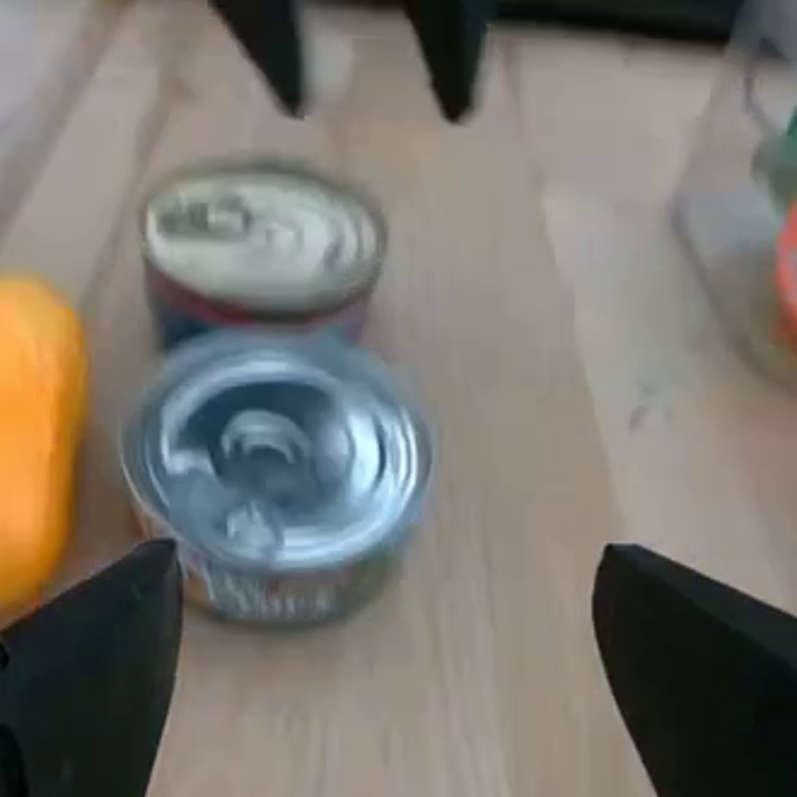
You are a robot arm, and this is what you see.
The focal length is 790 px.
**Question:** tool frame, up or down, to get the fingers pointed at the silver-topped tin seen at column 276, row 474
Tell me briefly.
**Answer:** Move the gripper down.

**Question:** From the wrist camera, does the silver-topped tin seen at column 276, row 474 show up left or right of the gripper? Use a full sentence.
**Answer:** In this image, the silver-topped tin sits on the gripper's left.

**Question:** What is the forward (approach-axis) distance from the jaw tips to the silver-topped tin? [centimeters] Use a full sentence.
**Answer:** The approach-axis offset between the TCP and the silver-topped tin is 9.5 cm.

